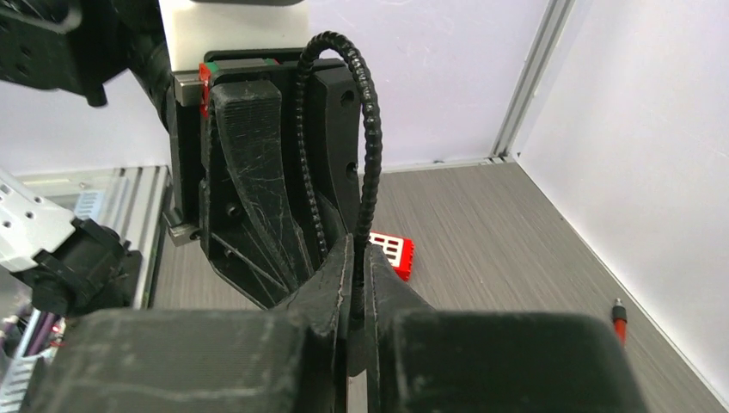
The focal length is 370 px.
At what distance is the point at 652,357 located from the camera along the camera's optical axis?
0.51 m

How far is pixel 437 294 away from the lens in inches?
22.00

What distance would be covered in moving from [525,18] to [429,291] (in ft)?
1.73

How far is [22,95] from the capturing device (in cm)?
57.0

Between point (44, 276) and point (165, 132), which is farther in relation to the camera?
point (165, 132)

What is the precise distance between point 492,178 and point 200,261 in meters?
0.58

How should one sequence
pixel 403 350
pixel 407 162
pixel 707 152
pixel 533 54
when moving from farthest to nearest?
1. pixel 407 162
2. pixel 533 54
3. pixel 707 152
4. pixel 403 350

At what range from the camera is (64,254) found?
1.240ft

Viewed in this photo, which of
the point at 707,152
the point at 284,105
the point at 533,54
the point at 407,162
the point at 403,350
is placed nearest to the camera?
the point at 403,350

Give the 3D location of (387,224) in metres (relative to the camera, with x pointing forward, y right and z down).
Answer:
(0.652, 0.036, 0.030)

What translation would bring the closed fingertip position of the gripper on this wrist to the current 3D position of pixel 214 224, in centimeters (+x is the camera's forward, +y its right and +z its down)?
(1.7, -6.5, -0.9)

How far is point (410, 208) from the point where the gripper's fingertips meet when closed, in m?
0.55

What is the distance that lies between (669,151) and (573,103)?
193 millimetres

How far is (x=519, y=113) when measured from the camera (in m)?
0.81

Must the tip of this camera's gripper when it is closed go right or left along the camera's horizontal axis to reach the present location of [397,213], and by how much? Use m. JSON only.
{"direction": "right", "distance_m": 0.059}

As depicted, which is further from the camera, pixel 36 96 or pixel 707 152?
pixel 36 96

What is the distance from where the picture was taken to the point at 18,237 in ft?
1.14

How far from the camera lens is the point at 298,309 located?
8.1 centimetres

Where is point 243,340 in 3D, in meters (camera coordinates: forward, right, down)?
(0.033, -0.011, 0.012)

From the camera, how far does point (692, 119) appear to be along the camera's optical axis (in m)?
0.49

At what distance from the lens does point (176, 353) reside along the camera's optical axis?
0.105 feet

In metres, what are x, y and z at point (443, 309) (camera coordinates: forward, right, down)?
(0.541, 0.111, 0.148)

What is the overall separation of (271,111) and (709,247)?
0.61m

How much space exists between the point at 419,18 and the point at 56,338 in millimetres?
703

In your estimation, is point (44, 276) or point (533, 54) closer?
point (44, 276)

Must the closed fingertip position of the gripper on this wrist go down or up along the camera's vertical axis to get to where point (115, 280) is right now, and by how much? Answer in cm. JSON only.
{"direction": "down", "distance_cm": 7.4}

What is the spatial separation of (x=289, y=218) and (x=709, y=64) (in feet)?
1.95
